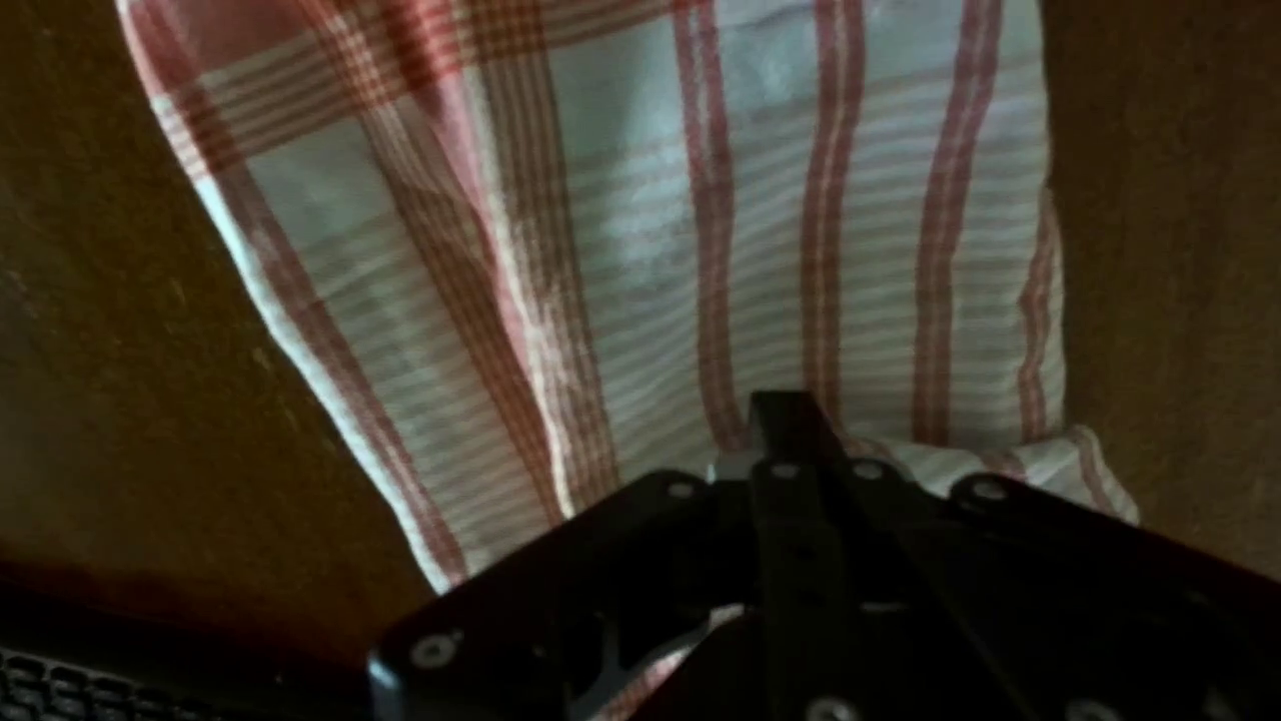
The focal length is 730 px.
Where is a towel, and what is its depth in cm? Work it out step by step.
Position in the image: (642, 250)
Opposite edges: (251, 298), (1054, 216)
Apparent size = sqrt((1054 - 251)^2 + (298 - 216)^2) = 807 px
True size ≈ 20.4 cm
Depth = focal length * true size / apparent size = 730 * 20.4 / 807 = 18.5 cm
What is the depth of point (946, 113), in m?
0.162
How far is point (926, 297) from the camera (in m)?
0.189
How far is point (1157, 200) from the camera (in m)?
0.214
